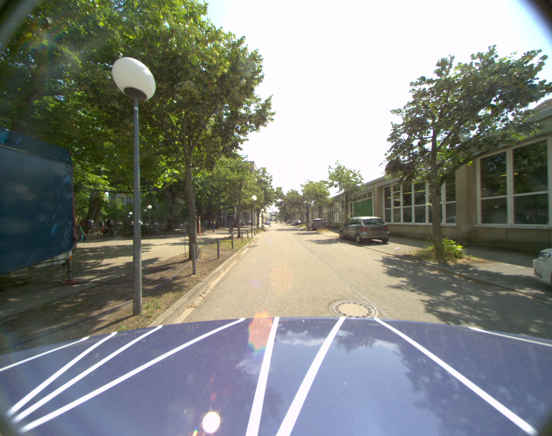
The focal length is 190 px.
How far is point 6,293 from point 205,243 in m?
9.22

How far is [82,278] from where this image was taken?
5.37 metres

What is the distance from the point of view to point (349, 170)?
16701 millimetres

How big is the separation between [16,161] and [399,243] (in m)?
14.4

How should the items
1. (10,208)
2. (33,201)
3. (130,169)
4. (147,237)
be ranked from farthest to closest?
(147,237) > (33,201) > (10,208) > (130,169)

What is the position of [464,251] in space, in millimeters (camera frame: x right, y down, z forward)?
(7925, 1402, 8080)

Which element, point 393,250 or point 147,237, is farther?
point 147,237

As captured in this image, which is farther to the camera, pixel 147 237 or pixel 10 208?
pixel 147 237

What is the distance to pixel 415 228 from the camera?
41.1 feet

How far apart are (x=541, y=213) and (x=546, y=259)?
6.36 metres

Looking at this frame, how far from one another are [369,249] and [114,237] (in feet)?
63.9

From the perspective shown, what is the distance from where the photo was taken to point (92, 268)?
6274 mm

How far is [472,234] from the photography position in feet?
28.8

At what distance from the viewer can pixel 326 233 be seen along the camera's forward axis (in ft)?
65.0

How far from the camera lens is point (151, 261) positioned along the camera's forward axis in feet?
24.7

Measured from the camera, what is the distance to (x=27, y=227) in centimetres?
366

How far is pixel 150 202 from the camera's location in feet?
140

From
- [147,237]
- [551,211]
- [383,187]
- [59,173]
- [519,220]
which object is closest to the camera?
[59,173]

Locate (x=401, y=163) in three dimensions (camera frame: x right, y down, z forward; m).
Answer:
(5.63, -2.45, 8.68)

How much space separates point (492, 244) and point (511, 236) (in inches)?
29.5

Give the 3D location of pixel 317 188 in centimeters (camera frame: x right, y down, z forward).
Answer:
(480, -333, 2235)

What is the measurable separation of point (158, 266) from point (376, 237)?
10.6 metres

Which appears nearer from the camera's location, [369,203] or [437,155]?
[437,155]
